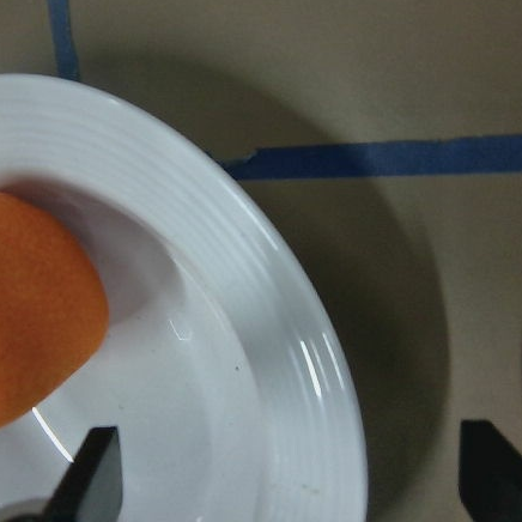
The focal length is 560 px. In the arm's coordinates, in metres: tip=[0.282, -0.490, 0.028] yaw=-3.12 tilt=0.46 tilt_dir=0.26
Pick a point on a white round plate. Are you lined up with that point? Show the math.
White round plate: at (217, 372)
Spot straight below the gripper: (291, 428)
Offset right in the picture ≈ -0.035 m
Offset up in the picture ≈ 0.003 m
Picture right, in the arm's axes = (cos(yaw), sin(yaw)) = (cos(-3.12), sin(-3.12)) = (-1.000, -0.022)
Picture up, in the arm's axes = (-sin(yaw), cos(yaw)) = (0.022, -1.000)
Move = offset right × picture right + offset up × picture up = -0.035 × (-1.000, -0.022) + 0.003 × (0.022, -1.000) = (0.035, -0.002) m
Target = tip + move = (0.282, -0.490) + (0.035, -0.002) = (0.317, -0.492) m
Distance to move = √(0.035² + (-0.002)²) = 0.035 m
Lined up (within 0.02 m)? 0.035 ≥ 0.02, so no
